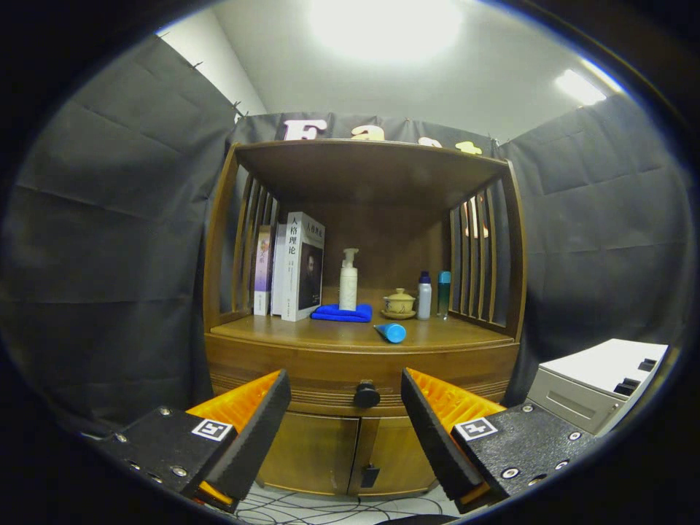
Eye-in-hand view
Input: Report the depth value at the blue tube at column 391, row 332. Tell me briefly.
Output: Its depth is about 344mm.
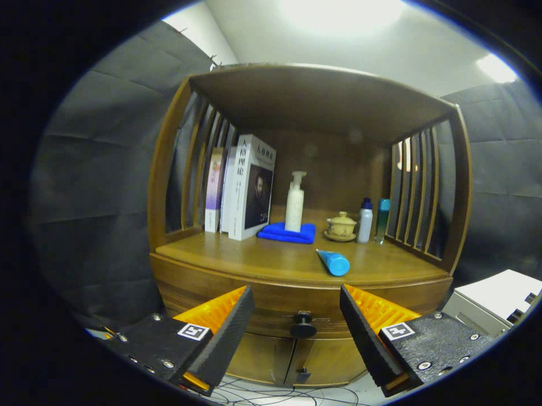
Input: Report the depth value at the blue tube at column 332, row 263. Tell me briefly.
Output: Its depth is about 236mm.
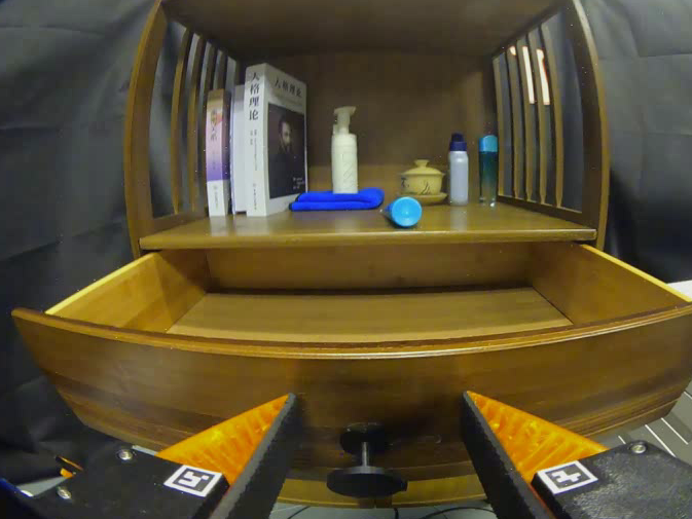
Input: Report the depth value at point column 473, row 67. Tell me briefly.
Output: Its depth is about 565mm.
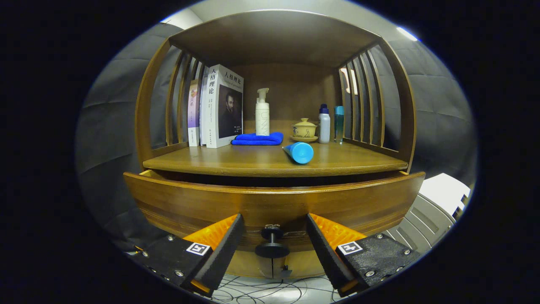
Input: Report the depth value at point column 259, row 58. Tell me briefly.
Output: Its depth is about 392mm.
